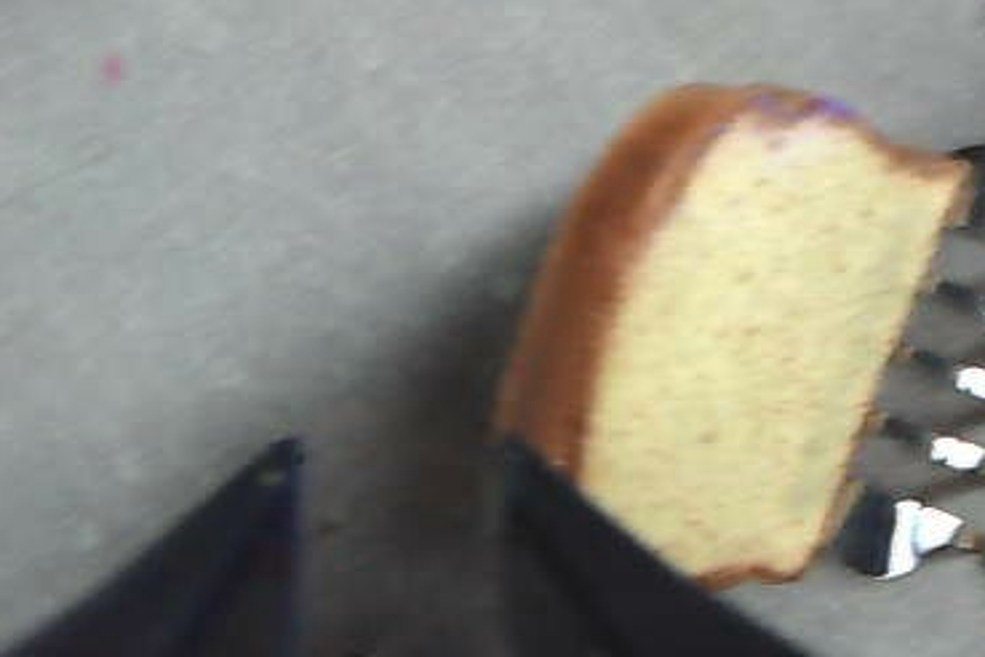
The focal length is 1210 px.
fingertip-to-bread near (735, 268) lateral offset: 66 millimetres right
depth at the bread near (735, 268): 238 millimetres
